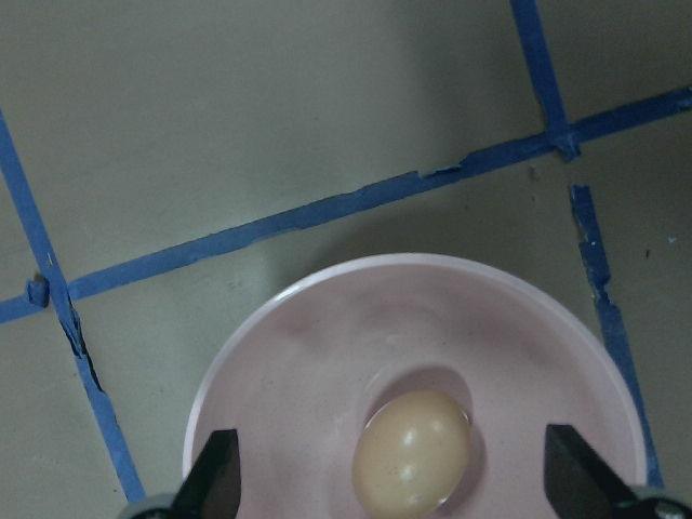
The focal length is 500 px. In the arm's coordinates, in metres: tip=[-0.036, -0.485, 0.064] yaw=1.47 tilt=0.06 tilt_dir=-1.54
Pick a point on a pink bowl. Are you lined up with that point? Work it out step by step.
Pink bowl: at (373, 329)
Where the gripper would land: (385, 373)
Error right in the image ≈ -0.005 m
Error up in the image ≈ 0.021 m
Image right, in the arm's axes = (cos(yaw), sin(yaw)) = (cos(1.47), sin(1.47)) = (0.101, 0.995)
Image up, in the arm's axes = (-sin(yaw), cos(yaw)) = (-0.995, 0.101)
Move = error right · image right + error up · image up = -0.005 · (0.101, 0.995) + 0.021 · (-0.995, 0.101) = (-0.021, -0.003) m
Target = tip + move = (-0.036, -0.485) + (-0.021, -0.003) = (-0.057, -0.488) m
Distance to move = √((-0.021)² + (-0.003)²) = 0.021 m
Lined up (within 0.02 m)? 0.021 ≥ 0.02, so no
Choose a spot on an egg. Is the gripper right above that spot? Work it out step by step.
Egg: at (412, 451)
Where the gripper would land: (385, 373)
Error right in the image ≈ 0.010 m
Error up in the image ≈ -0.021 m
Image right, in the arm's axes = (cos(yaw), sin(yaw)) = (cos(1.47), sin(1.47)) = (0.101, 0.995)
Image up, in the arm's axes = (-sin(yaw), cos(yaw)) = (-0.995, 0.101)
Move = error right · image right + error up · image up = 0.010 · (0.101, 0.995) + (-0.021) · (-0.995, 0.101) = (0.022, 0.008) m
Target = tip + move = (-0.036, -0.485) + (0.022, 0.008) = (-0.014, -0.477) m
Distance to move = √(0.022² + 0.008²) = 0.023 m
Lined up (within 0.02 m)? 0.023 ≥ 0.02, so no
